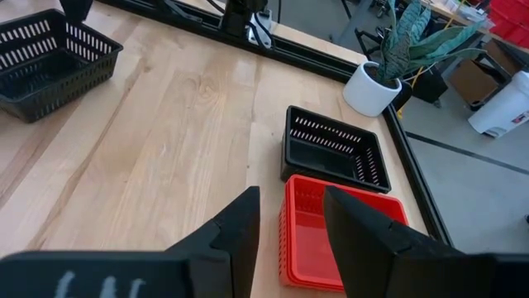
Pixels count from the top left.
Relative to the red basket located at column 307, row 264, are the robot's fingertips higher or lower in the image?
higher
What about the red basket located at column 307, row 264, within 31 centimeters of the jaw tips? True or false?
true
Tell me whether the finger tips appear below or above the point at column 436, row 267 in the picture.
above
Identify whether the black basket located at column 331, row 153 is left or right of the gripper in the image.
right
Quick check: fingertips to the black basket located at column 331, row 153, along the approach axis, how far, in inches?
about 12.7 inches
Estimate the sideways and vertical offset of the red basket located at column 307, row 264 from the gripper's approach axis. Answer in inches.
right by 1.5 inches, down by 6.9 inches
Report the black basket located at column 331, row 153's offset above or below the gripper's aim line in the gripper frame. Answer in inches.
down by 4.1 inches
